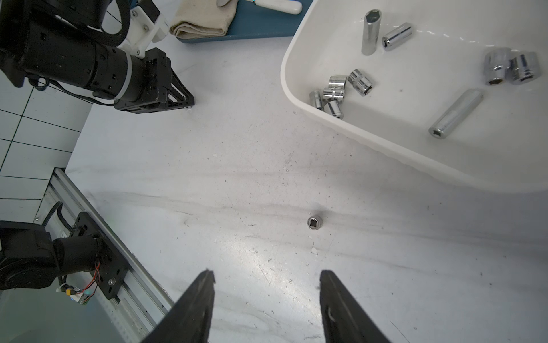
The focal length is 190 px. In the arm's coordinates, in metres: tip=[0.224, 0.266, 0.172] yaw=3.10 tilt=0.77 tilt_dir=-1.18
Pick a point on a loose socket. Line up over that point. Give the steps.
Loose socket: at (315, 223)
Spot straight below the gripper: (316, 244)
Error right in the image ≈ 0.004 m
Error up in the image ≈ 0.023 m
Image right, in the arm's axes = (cos(yaw), sin(yaw)) = (cos(3.10), sin(3.10)) = (-0.999, 0.042)
Image up, in the arm's axes = (-sin(yaw), cos(yaw)) = (-0.042, -0.999)
Move = error right × image right + error up × image up = 0.004 × (-0.999, 0.042) + 0.023 × (-0.042, -0.999) = (-0.005, -0.023) m
Goal = tip + move = (0.224, 0.266) + (-0.005, -0.023) = (0.219, 0.243) m
Distance to move = √((-0.005)² + (-0.023)²) = 0.024 m
Lined up before the move (within 0.02 m)? 0.024 ≥ 0.02, so no
